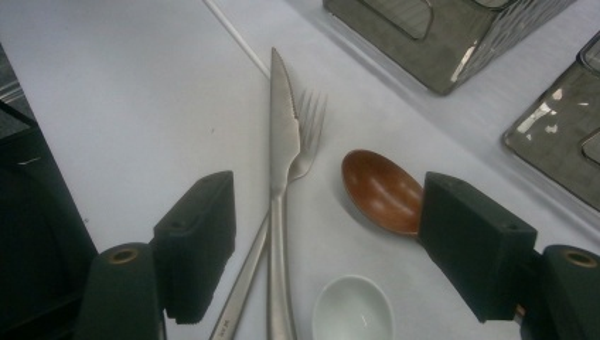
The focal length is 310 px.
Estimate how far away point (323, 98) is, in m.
0.245
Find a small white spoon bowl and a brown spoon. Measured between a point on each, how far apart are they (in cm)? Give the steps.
Small white spoon bowl: at (353, 312), depth: about 16.2 cm
Brown spoon: at (382, 191), depth: about 18.7 cm
Difference in the image plane: about 6.6 cm
Depth difference = 18.7 - 16.2 = 2.5 cm
Distance = sqrt(difference in the image plane^2 + depth difference^2) = sqrt(6.6^2 + 2.5^2) = 7.1 cm
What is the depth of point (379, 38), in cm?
25.7
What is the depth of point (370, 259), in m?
0.187
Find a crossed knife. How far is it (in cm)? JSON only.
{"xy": [282, 142], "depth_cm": 20.7}
